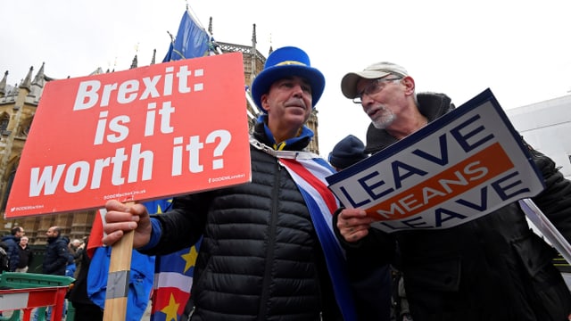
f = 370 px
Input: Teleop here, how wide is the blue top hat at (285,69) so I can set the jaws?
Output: Approx. 0.9 feet
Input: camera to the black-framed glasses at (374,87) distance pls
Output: Approx. 4.7 feet
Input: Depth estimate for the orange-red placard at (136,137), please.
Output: Approx. 3.7 feet
